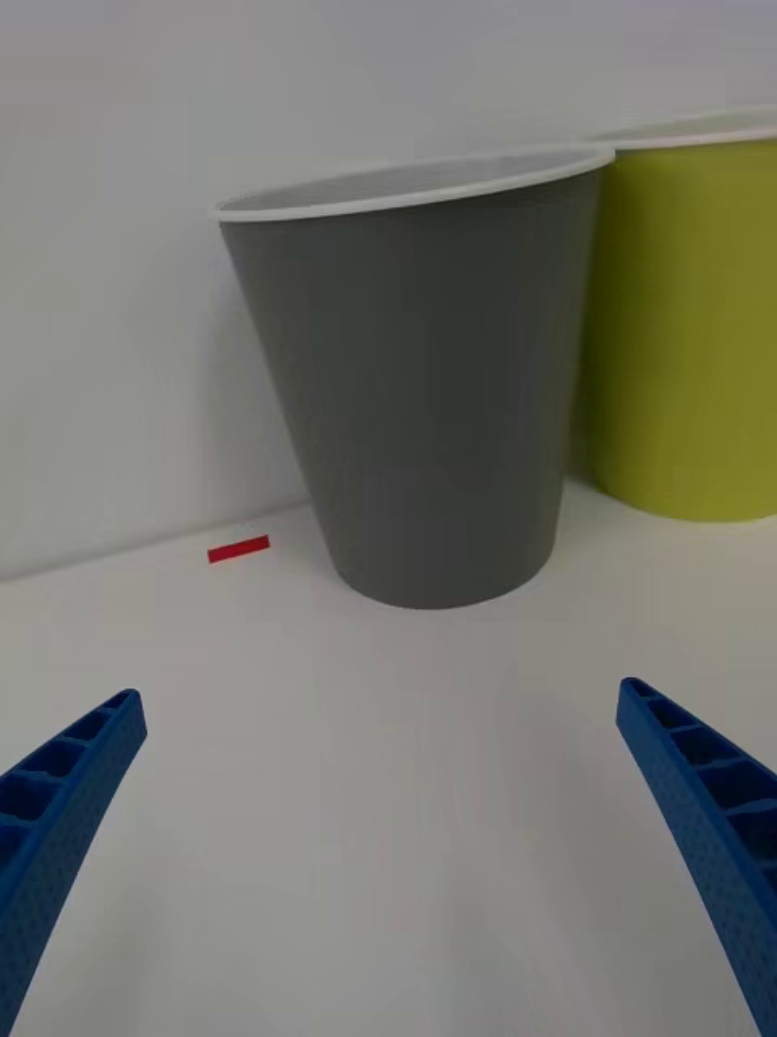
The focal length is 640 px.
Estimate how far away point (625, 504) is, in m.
0.464
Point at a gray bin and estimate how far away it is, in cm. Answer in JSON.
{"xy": [421, 365], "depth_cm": 29.5}
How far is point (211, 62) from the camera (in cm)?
36.6
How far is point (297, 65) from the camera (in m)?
0.379
